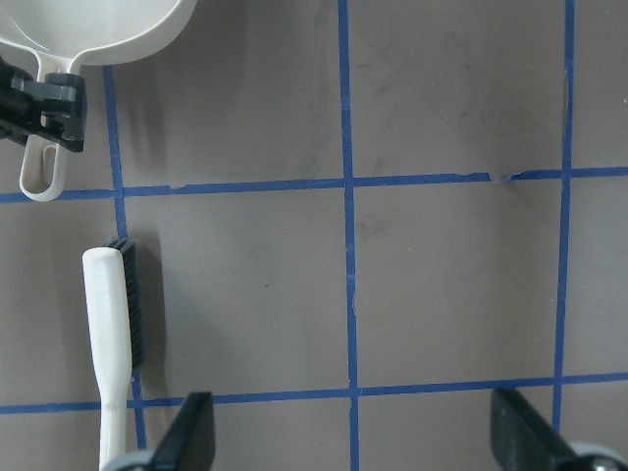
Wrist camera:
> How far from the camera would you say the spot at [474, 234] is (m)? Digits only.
0.498
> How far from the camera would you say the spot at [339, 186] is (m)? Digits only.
0.486
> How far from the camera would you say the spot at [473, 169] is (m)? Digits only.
0.487
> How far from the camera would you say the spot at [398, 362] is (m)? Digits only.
0.516
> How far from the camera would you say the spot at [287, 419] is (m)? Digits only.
0.522
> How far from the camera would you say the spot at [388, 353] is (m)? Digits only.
0.514
